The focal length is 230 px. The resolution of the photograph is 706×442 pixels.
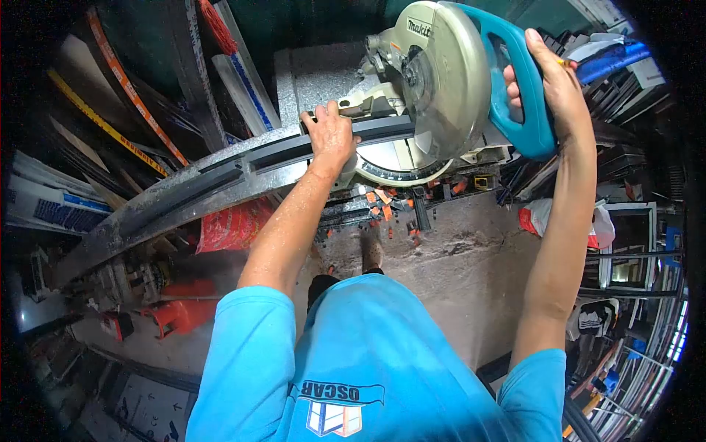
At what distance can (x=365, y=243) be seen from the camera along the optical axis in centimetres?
134.8

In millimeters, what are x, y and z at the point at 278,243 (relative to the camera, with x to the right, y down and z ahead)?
(-89, 10, 263)

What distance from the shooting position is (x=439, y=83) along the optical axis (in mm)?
230

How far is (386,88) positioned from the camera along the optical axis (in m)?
0.469

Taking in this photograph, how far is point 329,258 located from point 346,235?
17.9cm

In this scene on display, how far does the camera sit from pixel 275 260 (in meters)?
0.253

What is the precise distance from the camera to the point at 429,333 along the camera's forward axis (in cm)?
32.4

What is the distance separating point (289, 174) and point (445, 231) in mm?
1184

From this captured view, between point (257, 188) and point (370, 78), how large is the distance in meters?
0.399

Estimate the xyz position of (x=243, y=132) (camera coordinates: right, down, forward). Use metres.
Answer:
(-0.480, -0.448, 0.836)

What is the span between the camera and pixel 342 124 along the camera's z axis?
1.302 ft

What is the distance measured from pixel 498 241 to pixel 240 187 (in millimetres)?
1587

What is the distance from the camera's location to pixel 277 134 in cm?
48.2

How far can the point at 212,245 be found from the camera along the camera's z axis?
2.591 ft

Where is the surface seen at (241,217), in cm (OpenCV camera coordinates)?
(-44.8, -6.9, 83.5)

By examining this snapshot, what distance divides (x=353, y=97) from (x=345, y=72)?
245 millimetres

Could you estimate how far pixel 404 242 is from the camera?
1393 mm
